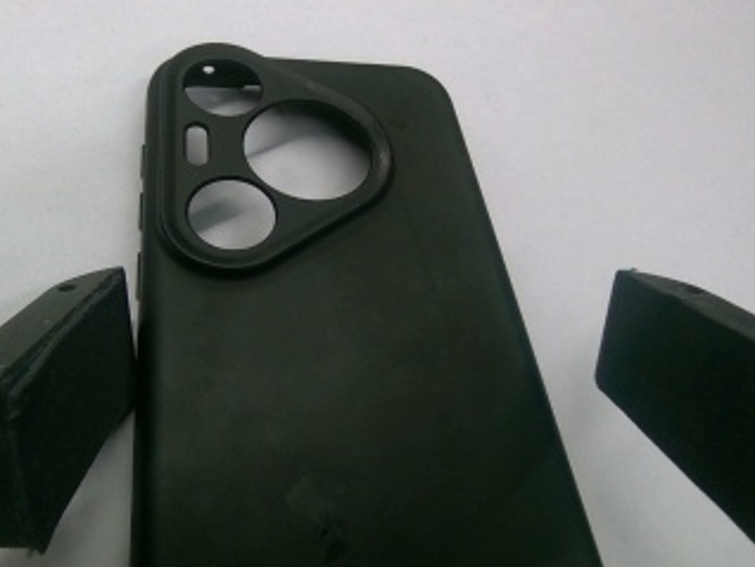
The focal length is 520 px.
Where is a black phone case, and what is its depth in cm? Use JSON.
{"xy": [350, 444], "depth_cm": 9.2}
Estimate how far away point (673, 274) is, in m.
0.136
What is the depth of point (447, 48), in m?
0.165
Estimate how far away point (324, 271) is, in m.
0.107
